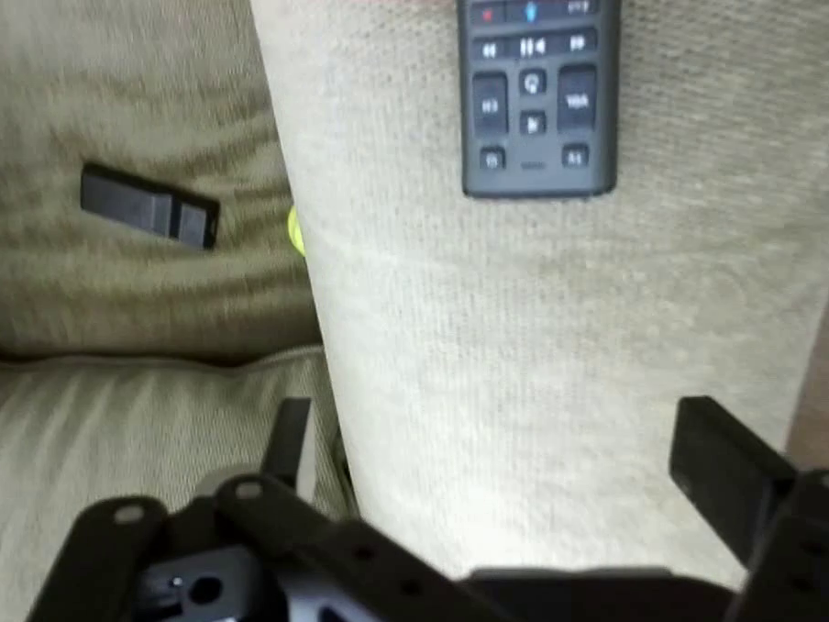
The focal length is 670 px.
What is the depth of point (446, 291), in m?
0.29
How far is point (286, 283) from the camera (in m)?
0.64
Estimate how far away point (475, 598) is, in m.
0.08
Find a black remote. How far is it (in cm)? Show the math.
Position in the image: (538, 44)
Edge pixels: (461, 99), (616, 99)
Span in pixels = 616 - 461 = 155 px
True span ≈ 4.9 cm
Distance from the camera = focal length * true span / span in pixels = 670 * 4.9 / 155 = 21.2 cm
